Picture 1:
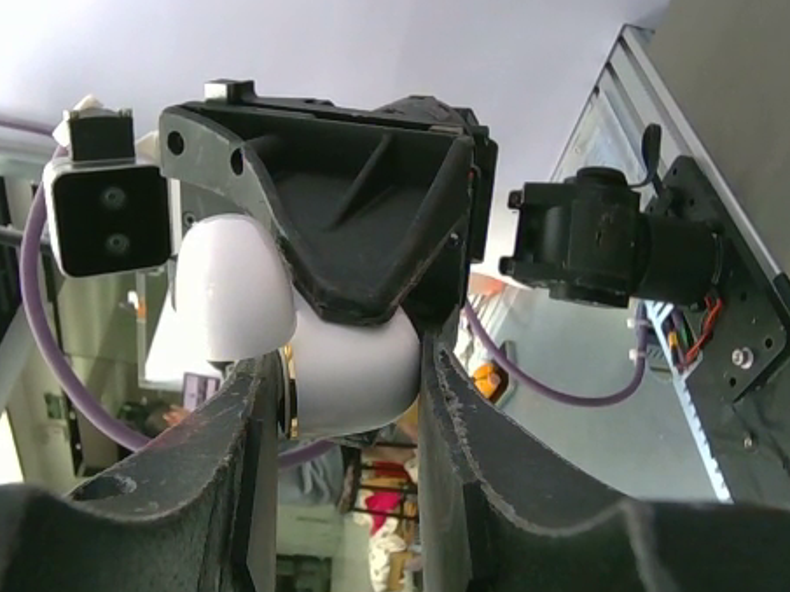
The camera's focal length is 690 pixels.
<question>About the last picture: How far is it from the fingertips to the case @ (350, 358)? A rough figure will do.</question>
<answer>19 mm</answer>
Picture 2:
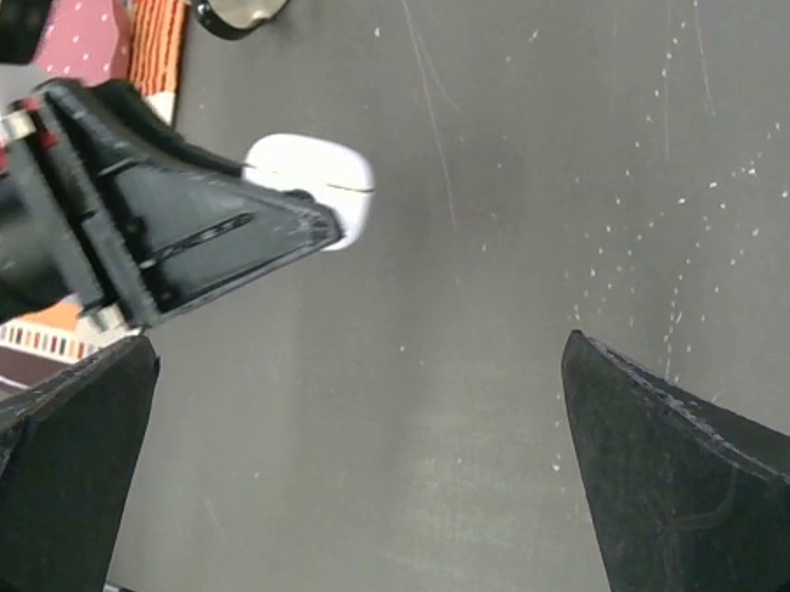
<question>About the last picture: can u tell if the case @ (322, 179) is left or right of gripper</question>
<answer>left</answer>
